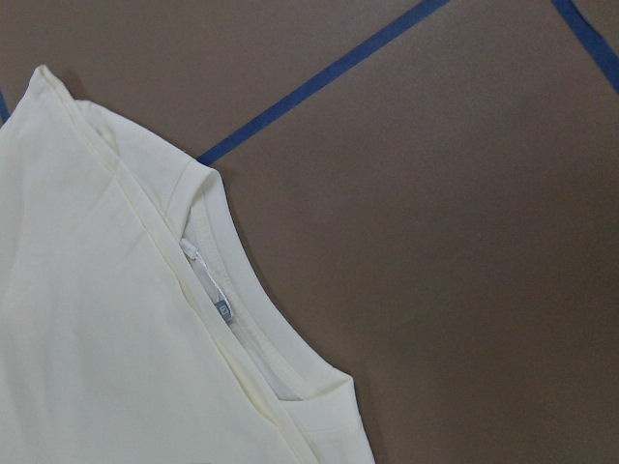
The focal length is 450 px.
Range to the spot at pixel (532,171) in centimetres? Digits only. 24.7
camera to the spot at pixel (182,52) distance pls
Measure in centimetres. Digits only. 32.8
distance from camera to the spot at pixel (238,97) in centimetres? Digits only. 30.9
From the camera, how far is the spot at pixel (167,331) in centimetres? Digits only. 31.5
